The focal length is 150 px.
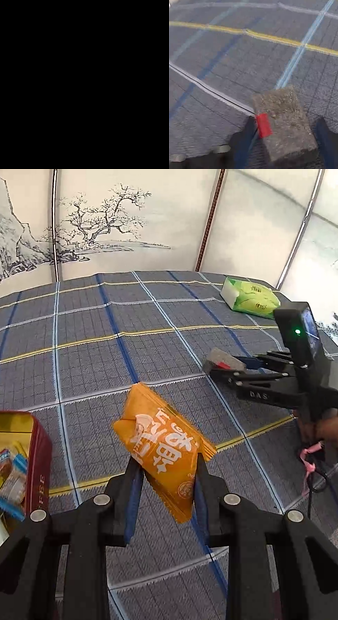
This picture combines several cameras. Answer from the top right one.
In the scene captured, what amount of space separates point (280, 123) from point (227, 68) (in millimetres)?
116

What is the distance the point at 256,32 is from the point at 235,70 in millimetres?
84

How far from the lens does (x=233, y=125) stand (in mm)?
143

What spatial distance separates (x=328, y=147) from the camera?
73 mm

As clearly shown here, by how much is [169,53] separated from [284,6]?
254 mm

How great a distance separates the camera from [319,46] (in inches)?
7.23

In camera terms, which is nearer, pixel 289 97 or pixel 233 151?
pixel 233 151

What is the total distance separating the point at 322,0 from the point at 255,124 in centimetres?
31.5

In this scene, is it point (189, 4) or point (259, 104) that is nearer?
point (259, 104)

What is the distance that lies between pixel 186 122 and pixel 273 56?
132 mm

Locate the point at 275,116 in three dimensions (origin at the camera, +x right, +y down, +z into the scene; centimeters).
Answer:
(1.5, 2.4, 11.0)

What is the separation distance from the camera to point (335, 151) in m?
0.068

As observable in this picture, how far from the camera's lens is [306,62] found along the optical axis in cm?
17.1

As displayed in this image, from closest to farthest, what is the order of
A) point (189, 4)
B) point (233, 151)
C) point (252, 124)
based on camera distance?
point (233, 151)
point (252, 124)
point (189, 4)

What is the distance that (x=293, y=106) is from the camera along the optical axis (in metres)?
0.111

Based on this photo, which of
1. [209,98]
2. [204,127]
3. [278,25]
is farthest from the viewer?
[278,25]

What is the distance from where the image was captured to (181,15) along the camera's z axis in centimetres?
42.8

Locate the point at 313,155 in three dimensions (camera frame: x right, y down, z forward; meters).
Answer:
(0.041, 0.053, 0.096)

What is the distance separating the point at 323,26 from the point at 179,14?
0.458 metres

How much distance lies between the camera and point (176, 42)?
292mm

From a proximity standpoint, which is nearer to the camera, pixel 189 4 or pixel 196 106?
pixel 196 106

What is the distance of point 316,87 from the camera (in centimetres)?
14.6

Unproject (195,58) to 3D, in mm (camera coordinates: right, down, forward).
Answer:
(-95, -41, 232)
